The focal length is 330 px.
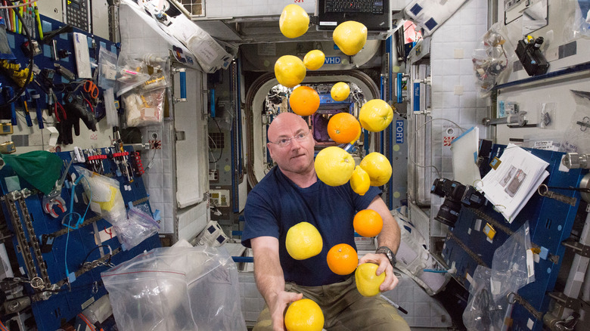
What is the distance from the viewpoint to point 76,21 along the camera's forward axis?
10.2 feet

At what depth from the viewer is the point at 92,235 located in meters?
2.78

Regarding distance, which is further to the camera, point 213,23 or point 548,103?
point 213,23

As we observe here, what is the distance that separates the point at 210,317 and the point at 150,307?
45cm

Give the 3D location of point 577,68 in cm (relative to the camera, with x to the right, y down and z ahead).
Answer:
(184, -63, 218)

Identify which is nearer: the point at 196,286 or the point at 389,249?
the point at 389,249

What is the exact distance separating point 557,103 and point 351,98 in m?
9.84

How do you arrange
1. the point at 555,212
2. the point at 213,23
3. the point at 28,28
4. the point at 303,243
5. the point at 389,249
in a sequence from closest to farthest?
the point at 303,243, the point at 389,249, the point at 555,212, the point at 28,28, the point at 213,23

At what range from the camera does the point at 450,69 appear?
354 centimetres

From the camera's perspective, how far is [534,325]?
2043 mm

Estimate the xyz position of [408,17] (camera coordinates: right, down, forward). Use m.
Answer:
(1.20, -1.56, 3.54)

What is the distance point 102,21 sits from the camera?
3.54 metres

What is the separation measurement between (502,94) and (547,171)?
1.34 metres

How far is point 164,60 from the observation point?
3662 millimetres

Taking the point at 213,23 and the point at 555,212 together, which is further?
the point at 213,23

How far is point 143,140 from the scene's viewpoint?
382 centimetres

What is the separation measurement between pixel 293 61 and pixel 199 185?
350cm

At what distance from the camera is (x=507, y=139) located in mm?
3135

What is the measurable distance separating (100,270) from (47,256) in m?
0.55

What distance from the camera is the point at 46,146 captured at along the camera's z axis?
2693mm

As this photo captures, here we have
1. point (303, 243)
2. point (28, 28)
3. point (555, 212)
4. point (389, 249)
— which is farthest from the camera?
point (28, 28)

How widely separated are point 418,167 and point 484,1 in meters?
1.89

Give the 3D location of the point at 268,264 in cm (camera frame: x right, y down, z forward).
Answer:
(-15, 56, 188)
